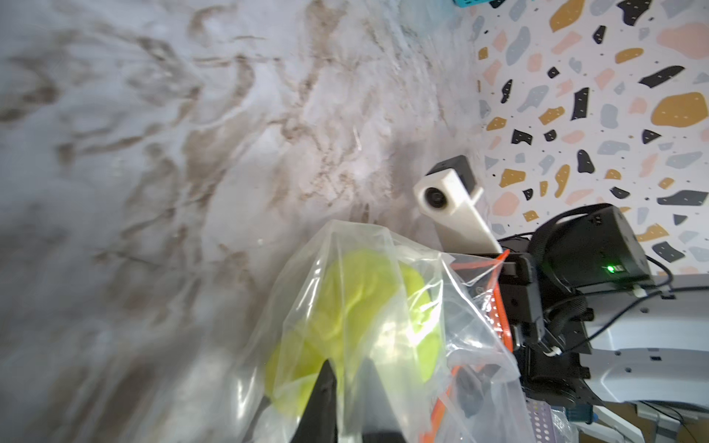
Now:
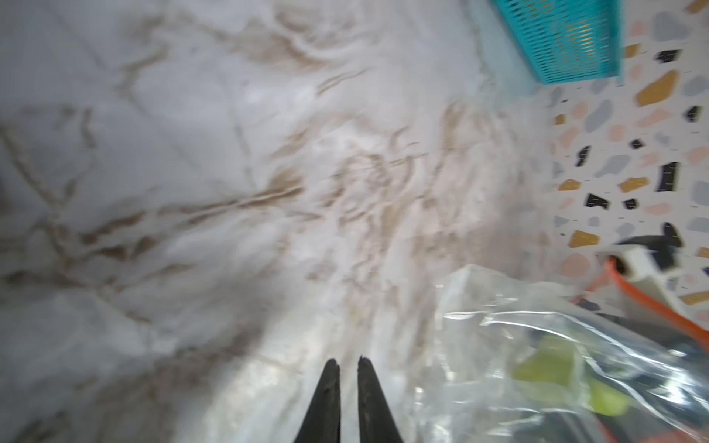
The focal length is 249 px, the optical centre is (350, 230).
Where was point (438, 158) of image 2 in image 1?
[305, 69]
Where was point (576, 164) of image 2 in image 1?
[501, 100]
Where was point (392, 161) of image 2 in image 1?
[200, 58]
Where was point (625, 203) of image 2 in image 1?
[546, 135]
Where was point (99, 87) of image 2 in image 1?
out of view
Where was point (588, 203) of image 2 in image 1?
[514, 139]
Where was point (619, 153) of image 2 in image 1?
[538, 84]
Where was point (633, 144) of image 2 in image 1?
[549, 73]
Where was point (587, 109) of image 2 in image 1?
[508, 38]
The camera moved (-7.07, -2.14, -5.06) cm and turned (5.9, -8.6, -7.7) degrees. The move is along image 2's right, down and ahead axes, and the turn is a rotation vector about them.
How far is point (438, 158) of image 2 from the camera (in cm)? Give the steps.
Same point in image 1: (305, 69)
Lens distortion: small, but non-square pixels can throw off triangulation
Depth ≈ 22.3 cm
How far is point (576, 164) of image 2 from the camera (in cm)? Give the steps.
Same point in image 1: (501, 100)
Lens distortion: small, but non-square pixels can throw off triangulation
Depth ≈ 57.8 cm
